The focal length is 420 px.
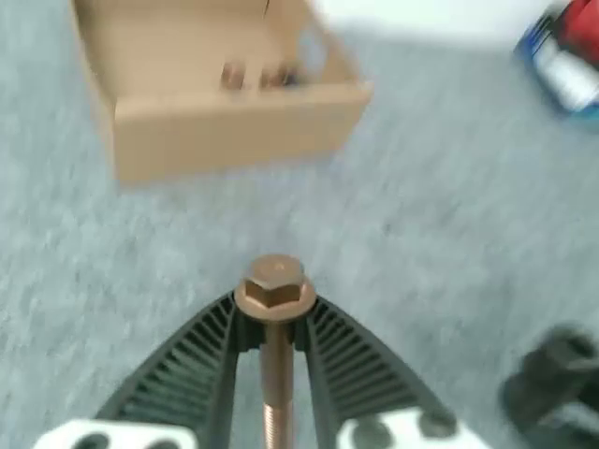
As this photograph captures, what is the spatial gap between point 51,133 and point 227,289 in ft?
0.553

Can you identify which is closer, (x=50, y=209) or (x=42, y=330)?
(x=42, y=330)

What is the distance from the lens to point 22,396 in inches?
8.33

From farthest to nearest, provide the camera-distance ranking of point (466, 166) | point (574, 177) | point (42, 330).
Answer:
1. point (574, 177)
2. point (466, 166)
3. point (42, 330)

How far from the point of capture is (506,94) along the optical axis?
54.6 cm

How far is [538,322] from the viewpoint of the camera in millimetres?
350

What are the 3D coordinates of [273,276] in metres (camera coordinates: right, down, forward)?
(-0.006, 0.013, 0.107)

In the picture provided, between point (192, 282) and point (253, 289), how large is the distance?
17.6cm

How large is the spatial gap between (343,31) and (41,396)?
0.465 metres

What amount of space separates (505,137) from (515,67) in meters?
0.180

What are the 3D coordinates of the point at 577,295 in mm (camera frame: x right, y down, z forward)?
(251, 63, 381)

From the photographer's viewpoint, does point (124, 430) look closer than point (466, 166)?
Yes

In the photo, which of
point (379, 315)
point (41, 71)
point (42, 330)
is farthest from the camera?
point (41, 71)

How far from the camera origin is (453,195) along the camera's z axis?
0.401 m

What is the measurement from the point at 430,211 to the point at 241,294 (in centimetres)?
30.2

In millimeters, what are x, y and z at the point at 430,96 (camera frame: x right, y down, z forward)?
(150, -146, 482)

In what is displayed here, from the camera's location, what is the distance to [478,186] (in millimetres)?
421

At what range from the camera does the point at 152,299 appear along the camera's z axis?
0.259 m

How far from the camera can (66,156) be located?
0.294 meters

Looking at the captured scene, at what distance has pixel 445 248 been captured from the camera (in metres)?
0.361

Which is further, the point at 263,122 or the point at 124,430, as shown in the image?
the point at 263,122

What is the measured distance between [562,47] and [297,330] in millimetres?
626

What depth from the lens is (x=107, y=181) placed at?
0.293m
